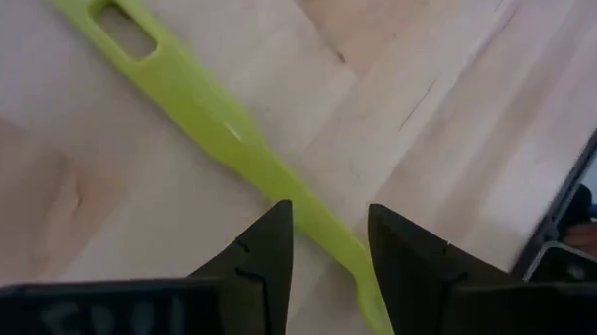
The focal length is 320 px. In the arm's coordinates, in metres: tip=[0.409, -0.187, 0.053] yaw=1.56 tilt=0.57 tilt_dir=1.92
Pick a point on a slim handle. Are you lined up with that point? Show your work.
Slim handle: pixel (206, 108)
Going straight down, the gripper lands at: (301, 200)
Offset right in the image ≈ -0.034 m
Offset up in the image ≈ 0.037 m
Image right, in the arm's axes = (cos(yaw), sin(yaw)) = (cos(1.56), sin(1.56)) = (0.011, 1.000)
Image up, in the arm's axes = (-sin(yaw), cos(yaw)) = (-1.000, 0.011)
Move = offset right × image right + offset up × image up = -0.034 × (0.011, 1.000) + 0.037 × (-1.000, 0.011) = (-0.037, -0.034) m
Goal = tip + move = (0.409, -0.187) + (-0.037, -0.034) = (0.372, -0.221) m
Distance to move = √((-0.037)² + (-0.034)²) = 0.050 m
Lined up (within 0.02 m)? 0.050 ≥ 0.02, so no
